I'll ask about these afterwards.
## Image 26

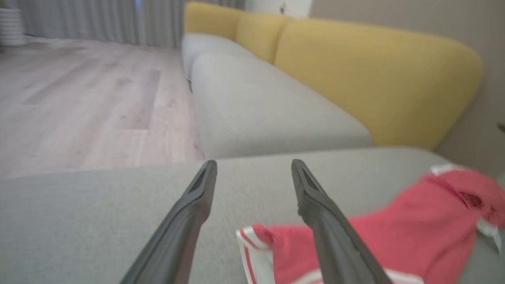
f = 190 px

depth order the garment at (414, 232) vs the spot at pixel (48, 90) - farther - the spot at pixel (48, 90)
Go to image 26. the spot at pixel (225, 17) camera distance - 2229 mm
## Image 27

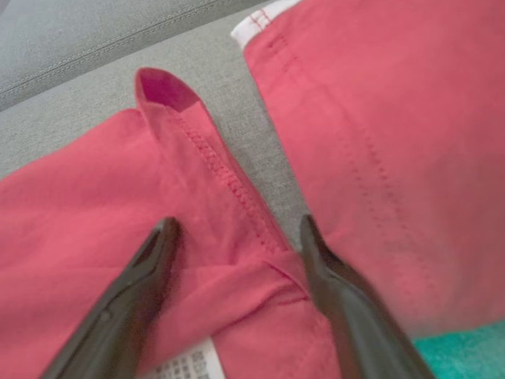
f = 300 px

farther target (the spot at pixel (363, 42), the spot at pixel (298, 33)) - the spot at pixel (298, 33)
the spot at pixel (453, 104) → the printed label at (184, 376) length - 94 mm
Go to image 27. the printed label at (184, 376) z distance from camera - 76 mm
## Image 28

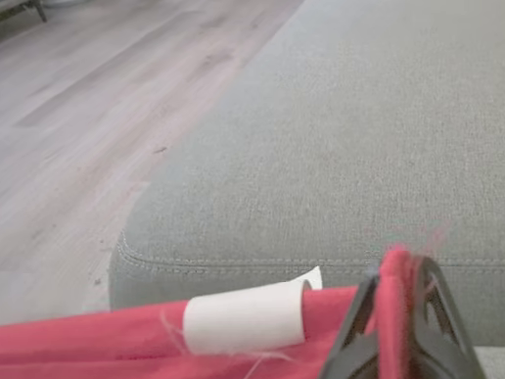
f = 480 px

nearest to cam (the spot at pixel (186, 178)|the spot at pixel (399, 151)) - the spot at pixel (399, 151)
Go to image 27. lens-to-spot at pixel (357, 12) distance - 109 mm
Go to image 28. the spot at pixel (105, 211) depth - 1161 mm
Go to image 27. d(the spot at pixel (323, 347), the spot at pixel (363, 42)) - 91 mm
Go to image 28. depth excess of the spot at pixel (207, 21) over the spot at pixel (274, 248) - 1980 mm
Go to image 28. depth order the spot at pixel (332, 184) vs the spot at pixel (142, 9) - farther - the spot at pixel (142, 9)
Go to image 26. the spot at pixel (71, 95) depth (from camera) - 1195 mm
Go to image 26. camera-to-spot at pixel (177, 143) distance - 987 mm
